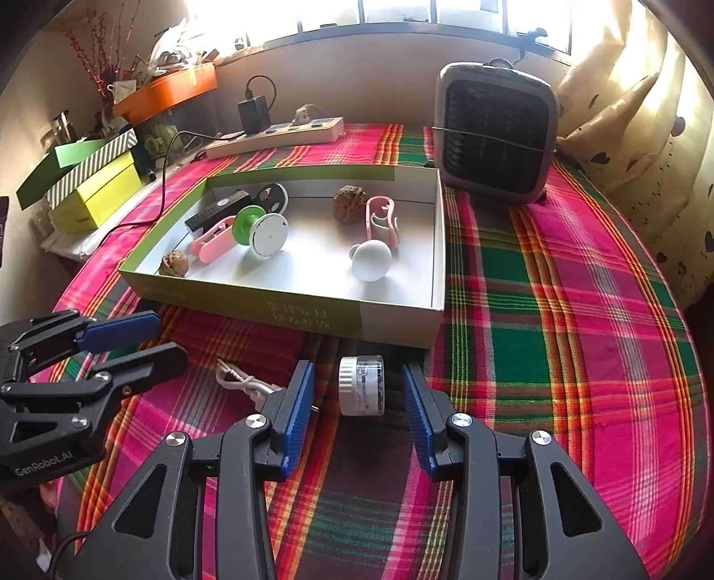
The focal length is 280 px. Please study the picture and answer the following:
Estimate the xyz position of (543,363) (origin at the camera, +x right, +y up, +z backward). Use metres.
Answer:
(0.107, -0.036, -0.127)

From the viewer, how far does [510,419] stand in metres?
0.111

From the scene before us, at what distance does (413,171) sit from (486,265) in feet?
0.317

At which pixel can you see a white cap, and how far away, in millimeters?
[347, 387], 106 millimeters

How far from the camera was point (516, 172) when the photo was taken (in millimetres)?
195

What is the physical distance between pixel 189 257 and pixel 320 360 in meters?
0.162

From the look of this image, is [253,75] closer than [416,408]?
No

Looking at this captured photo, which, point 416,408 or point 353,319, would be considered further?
point 353,319

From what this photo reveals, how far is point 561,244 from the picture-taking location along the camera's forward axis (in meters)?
0.189

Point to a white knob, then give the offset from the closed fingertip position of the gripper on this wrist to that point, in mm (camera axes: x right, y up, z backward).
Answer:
(371, 260), offset (9, 60, -32)

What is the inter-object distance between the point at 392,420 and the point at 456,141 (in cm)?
23.1

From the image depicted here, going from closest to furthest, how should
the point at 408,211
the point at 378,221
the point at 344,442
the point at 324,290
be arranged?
the point at 344,442 < the point at 324,290 < the point at 378,221 < the point at 408,211

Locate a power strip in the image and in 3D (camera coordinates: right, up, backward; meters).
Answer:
(277,134), at (-0.124, 0.265, -0.371)

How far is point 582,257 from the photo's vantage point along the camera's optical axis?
17.7 cm

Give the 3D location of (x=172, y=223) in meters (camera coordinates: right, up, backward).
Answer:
(-0.175, 0.073, -0.214)

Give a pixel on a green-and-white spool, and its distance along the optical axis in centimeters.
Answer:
[261,232], 18.0 centimeters

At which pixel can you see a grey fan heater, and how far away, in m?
(496,134), 0.183 m

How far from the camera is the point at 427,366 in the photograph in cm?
13.6

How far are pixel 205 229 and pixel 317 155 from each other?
7.75 inches

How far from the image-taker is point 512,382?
0.123 meters

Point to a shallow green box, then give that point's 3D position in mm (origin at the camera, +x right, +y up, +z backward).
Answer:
(286, 308), at (-35, -4, -138)

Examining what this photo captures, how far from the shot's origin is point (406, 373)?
11.0 centimetres

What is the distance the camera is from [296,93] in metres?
0.465
